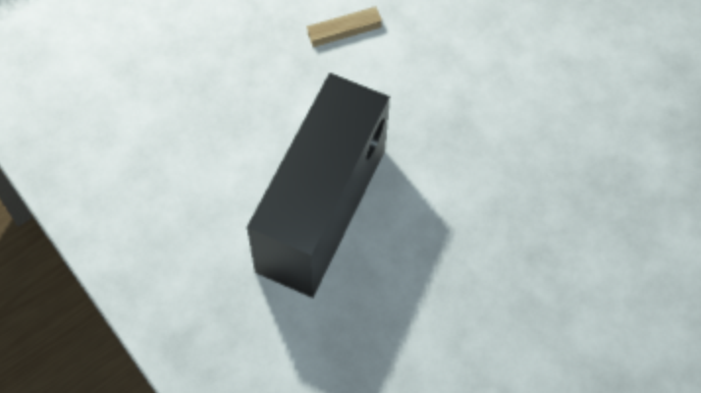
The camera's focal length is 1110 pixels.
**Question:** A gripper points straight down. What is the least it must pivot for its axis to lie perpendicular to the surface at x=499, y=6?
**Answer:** Approximately 0°.

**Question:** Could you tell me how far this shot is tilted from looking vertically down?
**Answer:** Approximately 24°.

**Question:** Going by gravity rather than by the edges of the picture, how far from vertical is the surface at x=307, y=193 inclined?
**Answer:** Approximately 90°.

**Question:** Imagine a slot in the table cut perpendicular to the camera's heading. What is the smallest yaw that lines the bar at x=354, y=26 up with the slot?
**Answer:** Approximately 19°.

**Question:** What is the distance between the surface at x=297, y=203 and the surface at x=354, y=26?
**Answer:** Approximately 272 millimetres.

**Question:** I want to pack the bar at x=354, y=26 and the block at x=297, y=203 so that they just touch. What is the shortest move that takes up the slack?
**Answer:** Approximately 99 millimetres.

